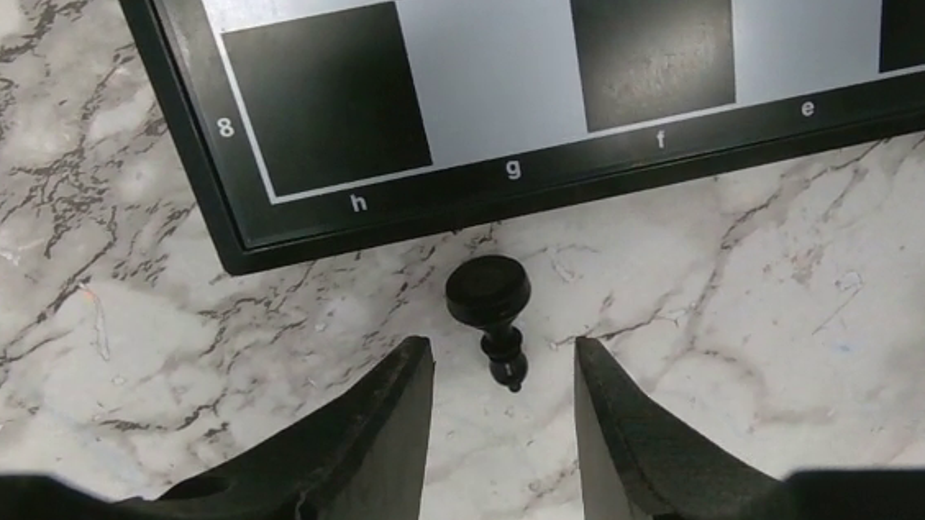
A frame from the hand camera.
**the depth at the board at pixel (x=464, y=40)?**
~13.2 centimeters.

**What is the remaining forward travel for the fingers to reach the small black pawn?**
~1.9 centimeters.

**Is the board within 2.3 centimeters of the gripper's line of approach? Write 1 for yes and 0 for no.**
0

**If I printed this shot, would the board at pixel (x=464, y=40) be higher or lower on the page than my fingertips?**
Higher.

